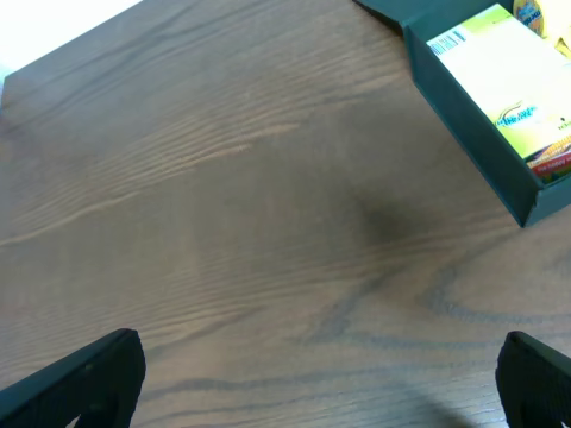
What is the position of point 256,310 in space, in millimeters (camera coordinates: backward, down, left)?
(-377, 94, 27)

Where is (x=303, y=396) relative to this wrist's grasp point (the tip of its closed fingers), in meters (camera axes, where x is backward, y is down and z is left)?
(-0.238, 0.124, -0.009)

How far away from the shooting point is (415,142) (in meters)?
0.363

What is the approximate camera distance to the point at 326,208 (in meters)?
0.381

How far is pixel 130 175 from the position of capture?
0.510 meters

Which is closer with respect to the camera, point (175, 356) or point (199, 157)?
point (175, 356)

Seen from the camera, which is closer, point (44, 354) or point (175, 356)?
point (175, 356)

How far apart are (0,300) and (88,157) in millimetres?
219

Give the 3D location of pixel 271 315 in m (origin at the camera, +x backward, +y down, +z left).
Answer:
(-0.369, 0.096, 0.012)

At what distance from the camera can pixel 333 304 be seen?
1.139 ft

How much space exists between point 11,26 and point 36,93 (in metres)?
0.105

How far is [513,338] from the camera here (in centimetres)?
8.5

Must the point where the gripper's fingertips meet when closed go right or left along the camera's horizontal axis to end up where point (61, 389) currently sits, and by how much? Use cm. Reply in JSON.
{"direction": "left", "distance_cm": 4.7}

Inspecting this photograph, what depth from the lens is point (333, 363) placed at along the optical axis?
33.1cm

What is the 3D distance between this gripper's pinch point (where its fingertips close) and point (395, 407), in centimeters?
25.1

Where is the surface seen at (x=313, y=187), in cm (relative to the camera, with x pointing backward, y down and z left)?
(-39.4, -2.7, -2.9)

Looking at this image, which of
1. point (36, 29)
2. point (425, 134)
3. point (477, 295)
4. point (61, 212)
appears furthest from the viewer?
point (36, 29)

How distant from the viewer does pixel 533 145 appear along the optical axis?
0.933ft

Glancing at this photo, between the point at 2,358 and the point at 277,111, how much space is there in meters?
0.453

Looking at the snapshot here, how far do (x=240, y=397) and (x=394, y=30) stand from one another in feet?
1.338

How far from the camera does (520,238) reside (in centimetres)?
29.9

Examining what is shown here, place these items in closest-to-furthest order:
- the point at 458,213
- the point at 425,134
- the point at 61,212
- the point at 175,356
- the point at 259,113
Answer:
the point at 458,213
the point at 425,134
the point at 175,356
the point at 259,113
the point at 61,212

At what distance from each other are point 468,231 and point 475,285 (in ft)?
0.153

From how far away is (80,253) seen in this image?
50.3 centimetres

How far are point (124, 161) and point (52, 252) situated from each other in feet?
0.493

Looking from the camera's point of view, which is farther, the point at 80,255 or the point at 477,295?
the point at 80,255

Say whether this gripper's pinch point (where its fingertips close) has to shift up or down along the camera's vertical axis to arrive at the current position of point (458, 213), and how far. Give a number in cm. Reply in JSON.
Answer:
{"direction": "up", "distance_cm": 3.4}
